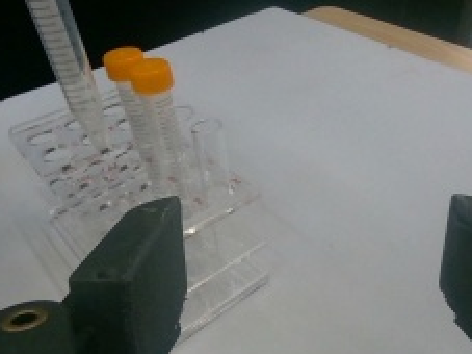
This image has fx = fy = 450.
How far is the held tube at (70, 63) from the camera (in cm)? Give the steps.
Physical size ~ 1.6 cm
Edges: (52, 70), (85, 58)
Size in the image = sqrt((85 - 52)**2 + (70 - 58)**2) = 35 px
Distance = focal length * physical size / size in the image = 450 * 1.6 / 35 = 20.6 cm
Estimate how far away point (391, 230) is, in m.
0.310
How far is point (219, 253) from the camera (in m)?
0.295
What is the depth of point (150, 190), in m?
0.243
